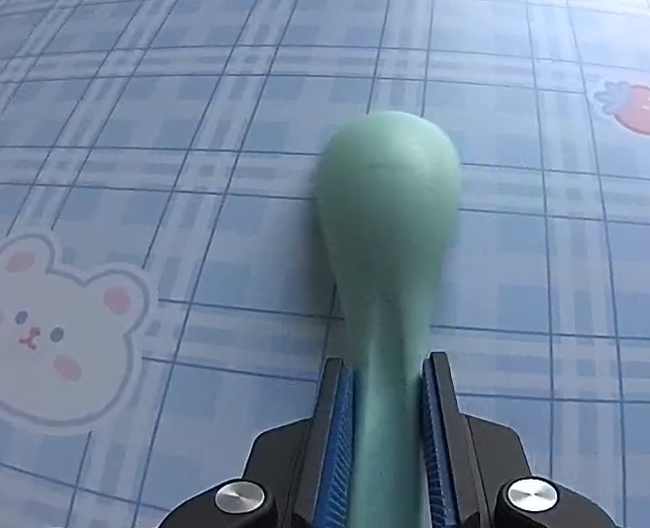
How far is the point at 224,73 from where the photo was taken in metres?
0.192

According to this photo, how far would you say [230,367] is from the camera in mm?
136

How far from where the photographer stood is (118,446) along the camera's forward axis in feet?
0.417

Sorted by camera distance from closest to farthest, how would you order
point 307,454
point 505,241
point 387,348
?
point 307,454
point 387,348
point 505,241

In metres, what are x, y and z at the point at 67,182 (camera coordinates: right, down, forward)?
(-0.079, -0.024, 0.174)

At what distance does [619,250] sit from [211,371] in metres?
0.103

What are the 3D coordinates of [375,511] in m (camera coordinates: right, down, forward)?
(0.008, 0.042, 0.097)

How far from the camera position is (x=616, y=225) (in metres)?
0.144

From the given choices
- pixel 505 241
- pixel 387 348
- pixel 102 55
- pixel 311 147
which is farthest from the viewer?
pixel 102 55

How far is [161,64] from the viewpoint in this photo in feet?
0.656

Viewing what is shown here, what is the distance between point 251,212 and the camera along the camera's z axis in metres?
0.159

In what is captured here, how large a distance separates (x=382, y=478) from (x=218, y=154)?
0.106 metres

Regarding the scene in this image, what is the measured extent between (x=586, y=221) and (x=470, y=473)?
3.45 inches

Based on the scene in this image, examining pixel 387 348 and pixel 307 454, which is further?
pixel 387 348

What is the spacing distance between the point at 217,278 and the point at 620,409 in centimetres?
9.9

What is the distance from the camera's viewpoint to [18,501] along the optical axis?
0.398 feet

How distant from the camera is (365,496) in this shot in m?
0.100

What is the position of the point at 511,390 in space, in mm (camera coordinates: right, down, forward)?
(40, 27, 125)

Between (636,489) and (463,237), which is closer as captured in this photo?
(636,489)

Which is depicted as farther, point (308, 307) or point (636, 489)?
point (308, 307)

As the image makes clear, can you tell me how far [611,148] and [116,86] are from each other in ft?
0.529

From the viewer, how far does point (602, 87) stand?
0.172 metres

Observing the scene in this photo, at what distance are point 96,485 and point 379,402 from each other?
6.6 centimetres
